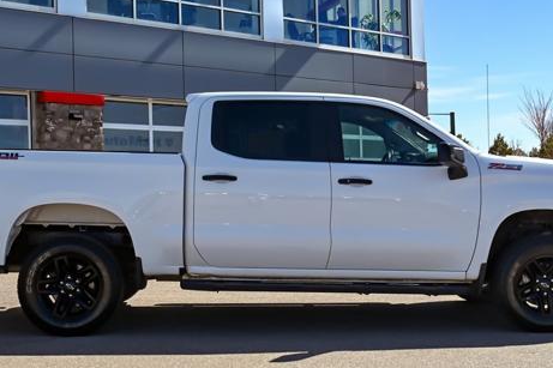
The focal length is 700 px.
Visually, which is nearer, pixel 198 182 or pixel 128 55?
pixel 198 182

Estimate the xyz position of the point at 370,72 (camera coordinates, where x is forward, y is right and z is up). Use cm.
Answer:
(1994, 266, 317)

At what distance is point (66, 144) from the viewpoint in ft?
50.8

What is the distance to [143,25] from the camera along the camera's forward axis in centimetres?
1645

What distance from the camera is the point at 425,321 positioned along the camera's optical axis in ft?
22.3

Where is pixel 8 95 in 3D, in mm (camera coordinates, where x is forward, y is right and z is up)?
(15194, -5759, 1911)

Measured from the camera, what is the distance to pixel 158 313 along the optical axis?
283 inches

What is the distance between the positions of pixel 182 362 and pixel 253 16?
14.4 metres

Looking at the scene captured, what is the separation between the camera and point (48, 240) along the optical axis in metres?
6.11

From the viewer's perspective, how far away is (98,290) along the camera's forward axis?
19.7 ft

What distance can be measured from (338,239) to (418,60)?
52.6 ft

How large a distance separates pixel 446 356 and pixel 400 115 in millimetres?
2188

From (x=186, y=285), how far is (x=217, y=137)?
1330 millimetres

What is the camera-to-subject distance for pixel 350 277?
6.08 meters

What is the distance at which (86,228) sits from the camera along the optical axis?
625cm

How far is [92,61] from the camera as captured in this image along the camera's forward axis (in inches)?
620

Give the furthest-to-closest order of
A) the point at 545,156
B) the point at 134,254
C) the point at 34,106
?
the point at 545,156 → the point at 34,106 → the point at 134,254

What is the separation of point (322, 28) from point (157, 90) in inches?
213

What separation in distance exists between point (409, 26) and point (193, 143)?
16.3 m

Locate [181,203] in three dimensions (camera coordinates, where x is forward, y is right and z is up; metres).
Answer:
(6.00, -0.81, -0.16)

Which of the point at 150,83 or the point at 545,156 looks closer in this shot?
the point at 150,83

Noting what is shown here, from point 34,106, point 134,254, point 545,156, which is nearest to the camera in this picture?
point 134,254

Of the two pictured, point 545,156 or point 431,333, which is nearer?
point 431,333
